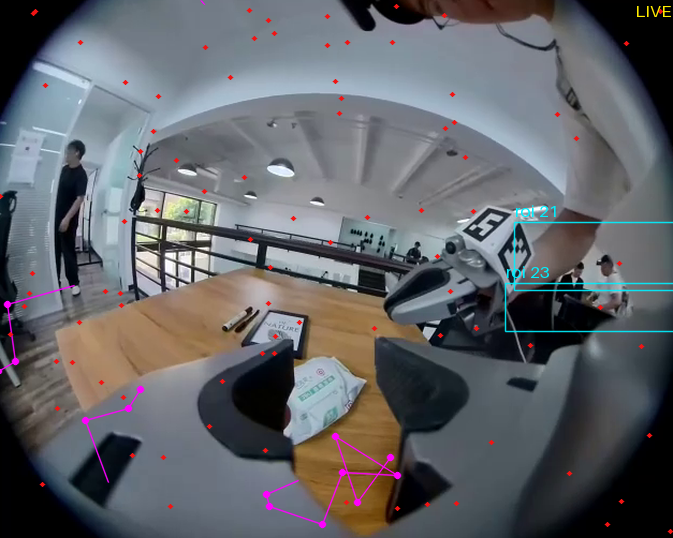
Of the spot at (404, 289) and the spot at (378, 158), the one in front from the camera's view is the spot at (404, 289).
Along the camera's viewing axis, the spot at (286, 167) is 2.6m out.
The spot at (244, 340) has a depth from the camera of 0.4m.
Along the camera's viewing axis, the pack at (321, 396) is 0.2m out.
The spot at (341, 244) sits 6.7m from the camera.
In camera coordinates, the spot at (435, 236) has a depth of 6.6m.
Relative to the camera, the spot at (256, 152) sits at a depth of 4.2m.
